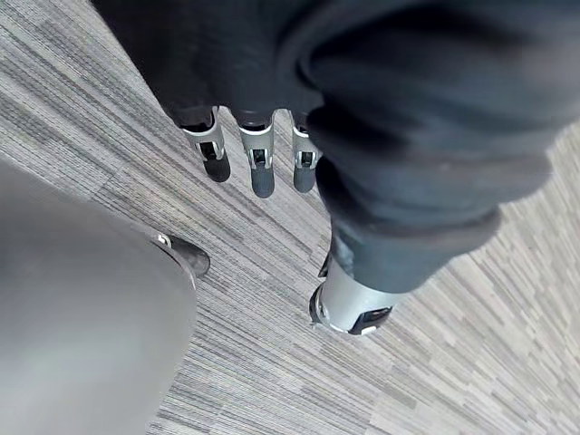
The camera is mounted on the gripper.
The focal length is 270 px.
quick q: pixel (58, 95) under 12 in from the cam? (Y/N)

N.

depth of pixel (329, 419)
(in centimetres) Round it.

68 cm.

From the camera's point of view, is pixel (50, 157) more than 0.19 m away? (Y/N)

Y.

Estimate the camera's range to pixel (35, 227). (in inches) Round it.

5 in.

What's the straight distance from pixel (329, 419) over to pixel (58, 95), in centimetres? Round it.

86 cm.

